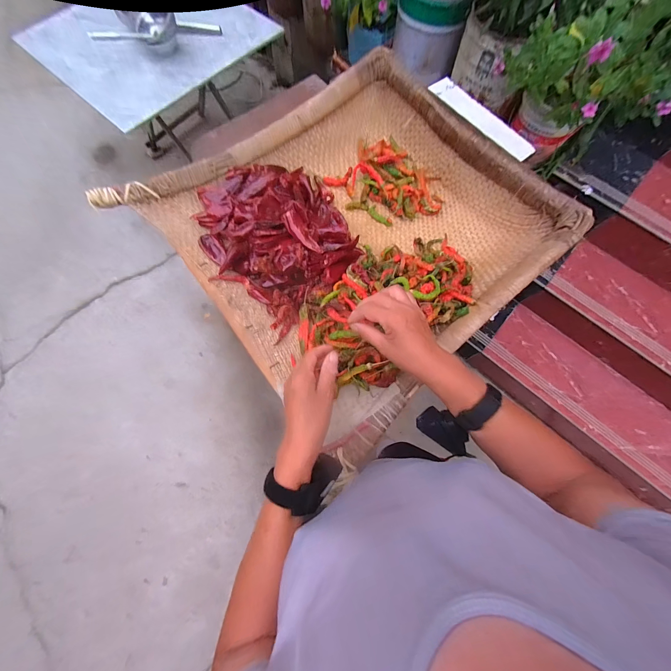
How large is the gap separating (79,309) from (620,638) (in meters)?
1.800

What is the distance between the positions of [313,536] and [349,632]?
9.4 centimetres

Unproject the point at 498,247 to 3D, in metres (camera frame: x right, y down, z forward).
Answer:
(0.331, -0.177, 0.580)

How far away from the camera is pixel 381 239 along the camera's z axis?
62.5cm

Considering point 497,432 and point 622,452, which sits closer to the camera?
point 497,432

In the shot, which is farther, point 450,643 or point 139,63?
point 139,63

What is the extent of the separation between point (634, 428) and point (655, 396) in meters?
0.152

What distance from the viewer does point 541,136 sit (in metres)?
1.066

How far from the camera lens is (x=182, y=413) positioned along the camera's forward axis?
1.210 meters

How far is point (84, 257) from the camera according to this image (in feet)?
4.667

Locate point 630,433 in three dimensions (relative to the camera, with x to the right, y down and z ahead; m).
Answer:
(1.138, 0.378, 1.104)

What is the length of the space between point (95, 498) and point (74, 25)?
6.173ft

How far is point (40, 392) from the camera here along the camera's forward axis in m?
1.184

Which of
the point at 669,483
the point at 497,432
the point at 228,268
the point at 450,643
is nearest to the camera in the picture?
the point at 450,643

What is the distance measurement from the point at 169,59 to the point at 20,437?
157.9 cm

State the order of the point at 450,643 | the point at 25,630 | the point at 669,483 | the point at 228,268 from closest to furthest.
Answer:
1. the point at 450,643
2. the point at 228,268
3. the point at 25,630
4. the point at 669,483

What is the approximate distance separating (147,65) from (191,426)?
1429 mm

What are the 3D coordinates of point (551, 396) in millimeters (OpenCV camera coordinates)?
(869, 247, 1152)

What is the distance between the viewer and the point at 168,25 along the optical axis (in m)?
1.074

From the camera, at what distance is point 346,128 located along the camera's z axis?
2.129ft

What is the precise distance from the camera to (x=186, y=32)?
1.103 metres

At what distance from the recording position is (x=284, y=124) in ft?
1.964

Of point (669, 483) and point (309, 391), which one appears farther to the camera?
point (669, 483)
